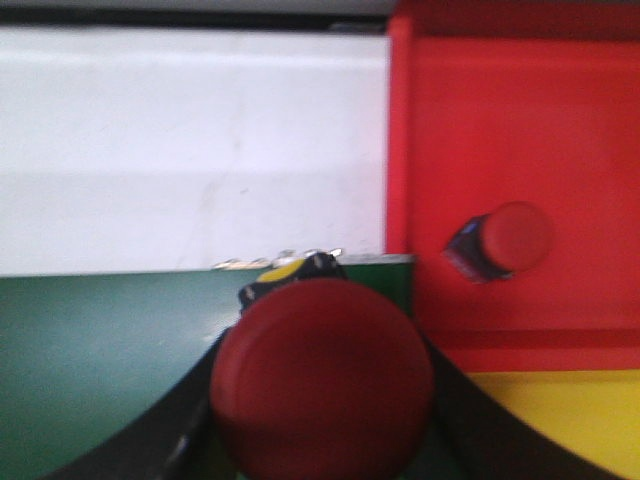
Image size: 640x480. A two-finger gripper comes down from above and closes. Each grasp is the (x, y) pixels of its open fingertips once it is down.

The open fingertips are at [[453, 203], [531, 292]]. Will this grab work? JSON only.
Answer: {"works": true}

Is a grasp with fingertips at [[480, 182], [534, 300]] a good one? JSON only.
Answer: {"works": true}

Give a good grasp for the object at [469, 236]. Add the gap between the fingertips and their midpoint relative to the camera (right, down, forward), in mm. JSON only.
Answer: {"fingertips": [[477, 198], [518, 290]], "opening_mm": 59, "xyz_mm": [108, 9, 296]}

